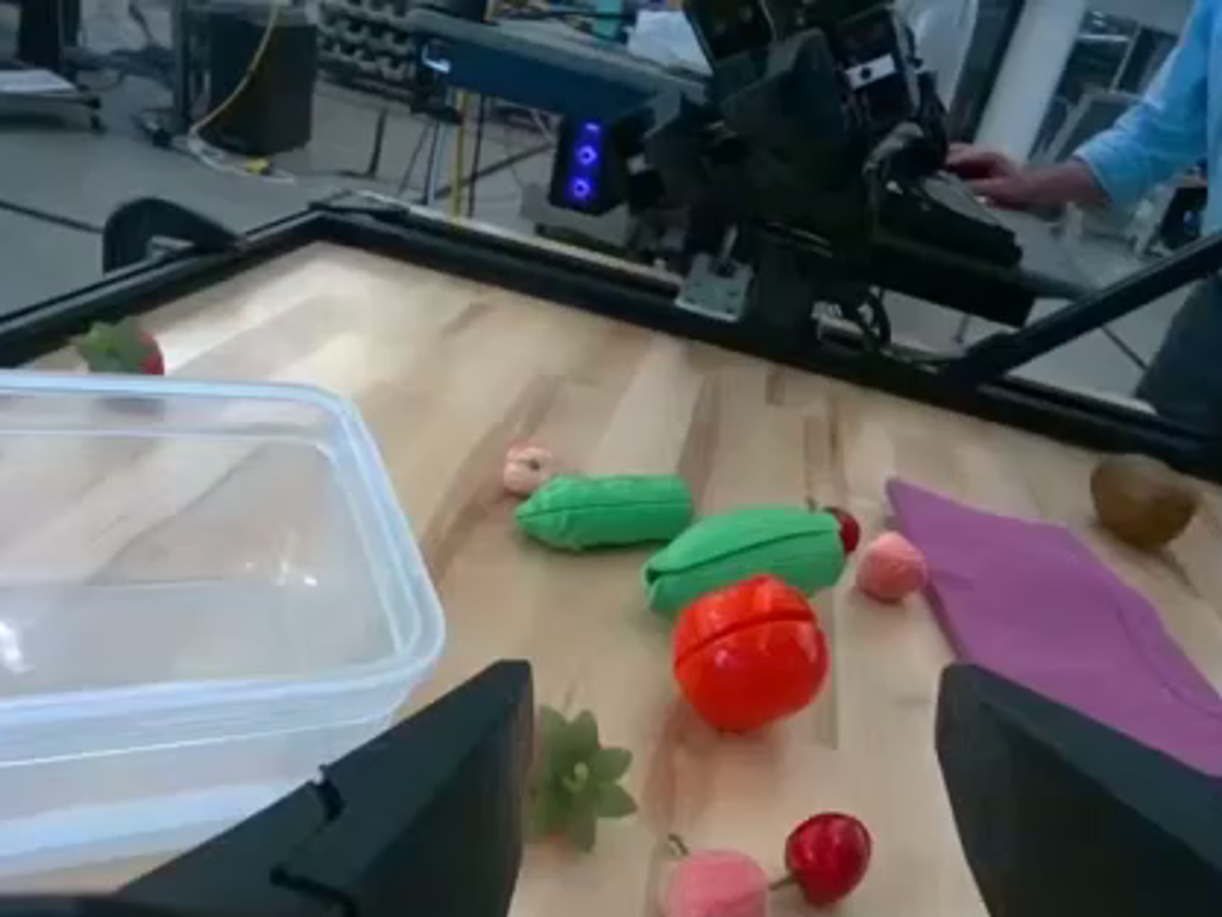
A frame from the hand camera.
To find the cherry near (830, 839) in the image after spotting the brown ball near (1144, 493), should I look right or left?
left
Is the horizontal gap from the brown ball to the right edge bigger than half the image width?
no
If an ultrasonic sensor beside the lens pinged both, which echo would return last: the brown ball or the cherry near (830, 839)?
the brown ball
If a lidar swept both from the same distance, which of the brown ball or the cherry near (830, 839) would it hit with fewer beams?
the cherry
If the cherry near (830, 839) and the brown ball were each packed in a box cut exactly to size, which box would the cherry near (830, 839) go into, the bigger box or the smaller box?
the smaller box
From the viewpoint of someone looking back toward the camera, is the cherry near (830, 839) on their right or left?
left
